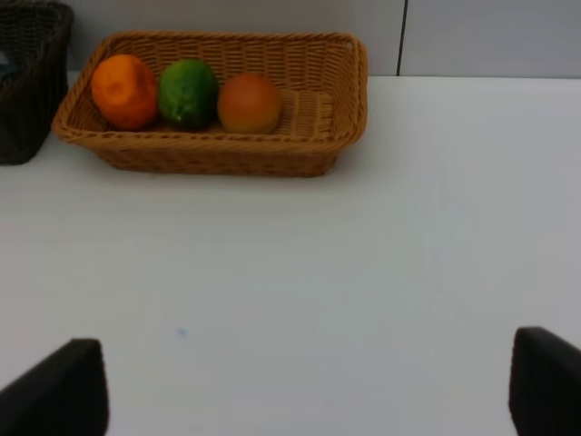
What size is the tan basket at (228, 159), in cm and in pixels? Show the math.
Physical span ≈ 29.1 cm
Edges: (62, 102), (367, 105)
Span in the image = √((367 - 62)² + (105 - 102)²) = 305 px
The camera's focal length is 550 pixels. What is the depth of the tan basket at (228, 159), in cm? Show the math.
Depth = focal length · physical span / span in the image = 550 · 29.1 / 305 = 52.5 cm
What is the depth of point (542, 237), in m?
0.49
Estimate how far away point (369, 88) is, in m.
0.64
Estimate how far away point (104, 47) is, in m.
0.59
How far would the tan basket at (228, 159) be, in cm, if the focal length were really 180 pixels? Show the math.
Depth = focal length · physical span / span in the image = 180 · 29.1 / 305 = 17.2 cm
